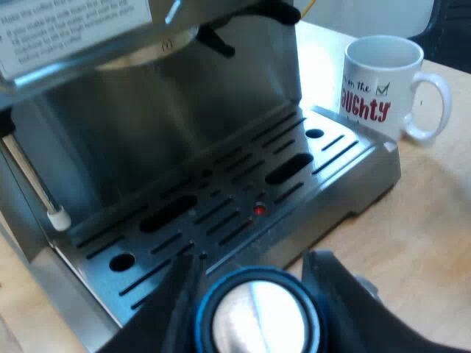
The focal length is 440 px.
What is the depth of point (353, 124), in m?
0.448
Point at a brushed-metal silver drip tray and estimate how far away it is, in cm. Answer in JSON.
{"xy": [260, 195], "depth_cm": 38.2}
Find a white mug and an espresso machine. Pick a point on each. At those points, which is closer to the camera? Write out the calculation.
White mug: at (383, 76), depth ≈ 45.3 cm
Espresso machine: at (160, 145), depth ≈ 38.6 cm
Comparison: 38.6 < 45.3
Closer to the camera: espresso machine
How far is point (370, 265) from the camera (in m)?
0.386
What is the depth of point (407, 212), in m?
0.429
